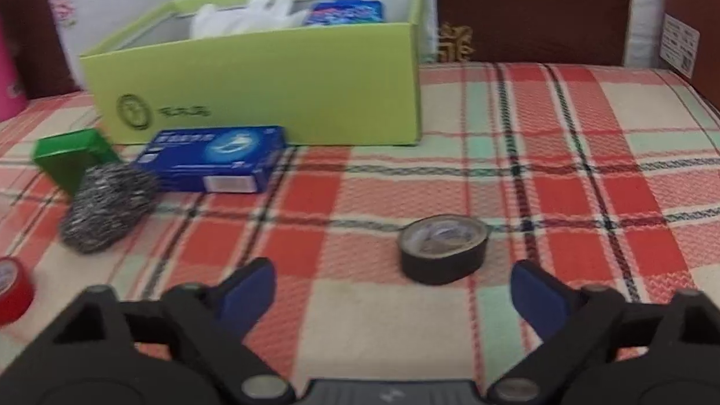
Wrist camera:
> Check whether the width of the dark tape roll at (441,250) is under 1 inch. Reply YES or NO.
NO
> I want to know how far the dark tape roll at (441,250) is from the camera. Measure in inches.
7.9
